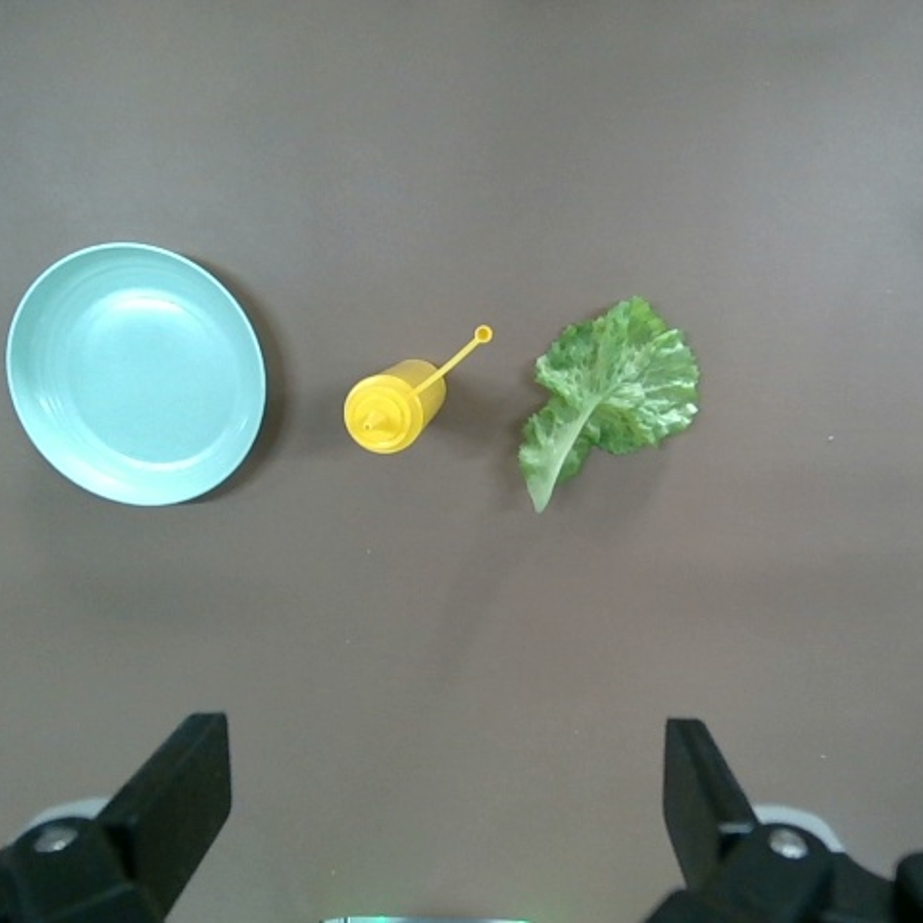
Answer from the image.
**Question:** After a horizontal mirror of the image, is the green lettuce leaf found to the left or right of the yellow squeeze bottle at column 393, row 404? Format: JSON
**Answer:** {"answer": "left"}

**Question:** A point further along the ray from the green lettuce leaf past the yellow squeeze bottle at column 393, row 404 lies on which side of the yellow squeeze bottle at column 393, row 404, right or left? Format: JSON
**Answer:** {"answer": "left"}

